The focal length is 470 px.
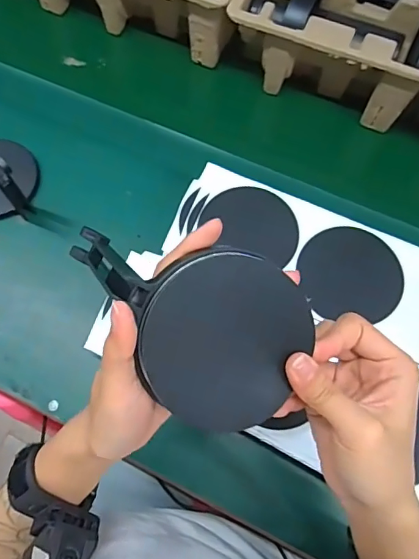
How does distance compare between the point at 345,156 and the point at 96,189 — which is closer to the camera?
the point at 96,189

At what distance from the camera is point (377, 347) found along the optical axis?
281mm

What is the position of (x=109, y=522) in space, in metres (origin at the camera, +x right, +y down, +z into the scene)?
(-0.082, 0.195, 0.377)

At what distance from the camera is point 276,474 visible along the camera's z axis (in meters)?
0.49

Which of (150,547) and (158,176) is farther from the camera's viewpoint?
(158,176)

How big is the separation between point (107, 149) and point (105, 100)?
0.21m

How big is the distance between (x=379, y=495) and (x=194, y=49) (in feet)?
1.72

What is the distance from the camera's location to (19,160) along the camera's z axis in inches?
20.37

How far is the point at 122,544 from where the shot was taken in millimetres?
349

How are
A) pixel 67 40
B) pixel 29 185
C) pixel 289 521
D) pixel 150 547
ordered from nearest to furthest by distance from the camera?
pixel 150 547 < pixel 289 521 < pixel 29 185 < pixel 67 40

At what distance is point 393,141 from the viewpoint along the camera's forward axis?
59.7 centimetres

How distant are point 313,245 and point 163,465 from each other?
27.9 cm

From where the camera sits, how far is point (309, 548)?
0.45 metres

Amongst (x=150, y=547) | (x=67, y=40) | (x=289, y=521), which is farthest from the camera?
(x=67, y=40)

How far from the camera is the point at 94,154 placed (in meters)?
0.53

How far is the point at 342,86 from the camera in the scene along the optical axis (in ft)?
1.88

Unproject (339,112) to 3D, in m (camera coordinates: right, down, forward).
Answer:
(0.168, -0.218, 0.616)

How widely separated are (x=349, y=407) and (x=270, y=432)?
0.16 meters

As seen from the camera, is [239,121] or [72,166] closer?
[72,166]

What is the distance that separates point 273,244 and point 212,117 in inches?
13.58

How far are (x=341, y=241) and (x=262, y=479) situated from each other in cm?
25.3

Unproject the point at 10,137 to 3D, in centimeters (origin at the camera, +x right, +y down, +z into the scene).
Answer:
(-23.4, -16.7, 52.5)

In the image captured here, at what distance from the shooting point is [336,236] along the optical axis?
44.9 cm
